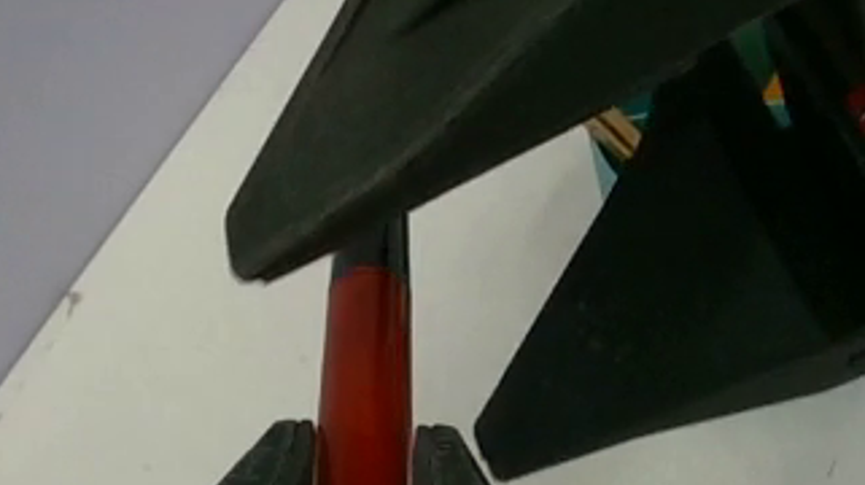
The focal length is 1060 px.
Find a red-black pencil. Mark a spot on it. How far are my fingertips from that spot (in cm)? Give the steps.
Where the fingertips would meet: pixel (361, 450), depth: about 14.9 cm
Red-black pencil: pixel (365, 381), depth: about 14.4 cm
Forward = object depth - fingertip depth = 14.4 - 14.9 = -0.5 cm
Right of the fingertips: about 0.1 cm
Down from the fingertips: about -1.0 cm
Distance = sqrt(forward^2 + right^2 + down^2) = sqrt((-0.5)^2 + 0.1^2 + (-1.0)^2) = 1.1 cm
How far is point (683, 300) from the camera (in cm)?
19.1
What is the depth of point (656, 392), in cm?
18.7
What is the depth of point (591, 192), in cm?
55.0
